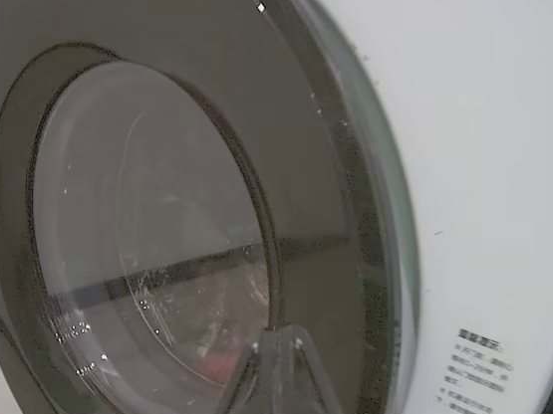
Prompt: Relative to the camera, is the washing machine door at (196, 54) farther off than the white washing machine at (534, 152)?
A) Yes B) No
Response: A)

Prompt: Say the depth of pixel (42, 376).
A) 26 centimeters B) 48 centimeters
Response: B)

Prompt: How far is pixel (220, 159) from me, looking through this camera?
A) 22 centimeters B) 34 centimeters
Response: B)

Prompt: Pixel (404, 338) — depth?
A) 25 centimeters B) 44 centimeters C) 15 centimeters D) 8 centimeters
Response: A)

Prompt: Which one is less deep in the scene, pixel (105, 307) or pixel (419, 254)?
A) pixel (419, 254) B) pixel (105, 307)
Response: A)

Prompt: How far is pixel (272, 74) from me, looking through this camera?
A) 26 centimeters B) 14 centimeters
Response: A)

